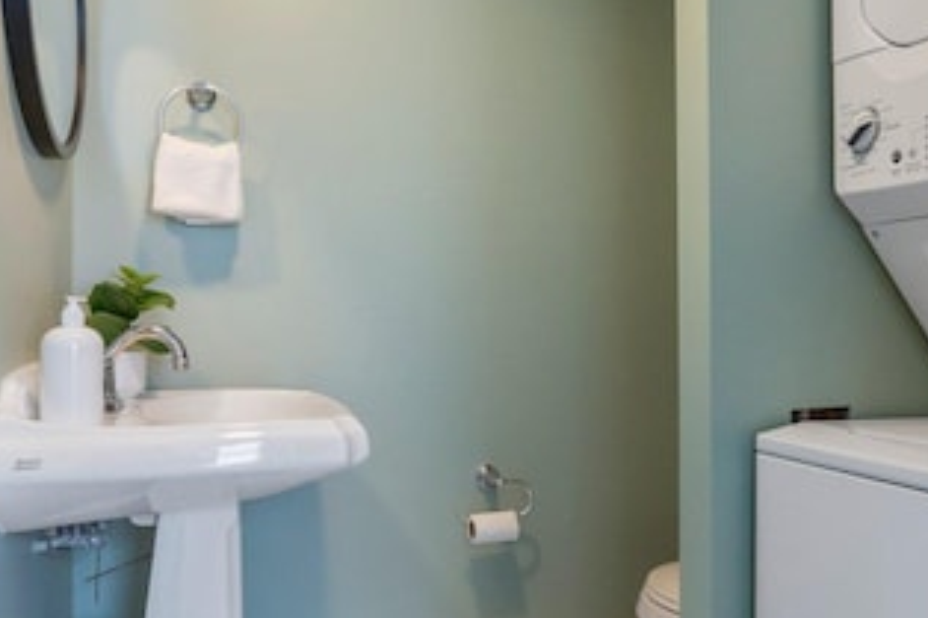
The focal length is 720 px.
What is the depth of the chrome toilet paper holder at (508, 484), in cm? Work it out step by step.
Edge pixels: (474, 473), (534, 506)
Actual size ≈ 17.5 cm
Size in the image = √((534 − 474)² + (506 − 473)²) = 68 px
Distance = focal length × actual size ÷ size in the image = 720 × 17.5 ÷ 68 = 185.3 cm
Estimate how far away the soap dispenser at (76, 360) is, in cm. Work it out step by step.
Edge pixels: (75, 295), (70, 424)
Actual size ≈ 18.9 cm
Size in the image = √((75 − 70)² + (424 − 295)²) = 129 px
Distance = focal length × actual size ÷ size in the image = 720 × 18.9 ÷ 129 = 105.5 cm
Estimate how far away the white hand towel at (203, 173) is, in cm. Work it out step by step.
Edge pixels: (151, 178), (243, 178)
Actual size ≈ 19.8 cm
Size in the image = 243 − 151 = 92 px
Distance = focal length × actual size ÷ size in the image = 720 × 19.8 ÷ 92 = 155.0 cm
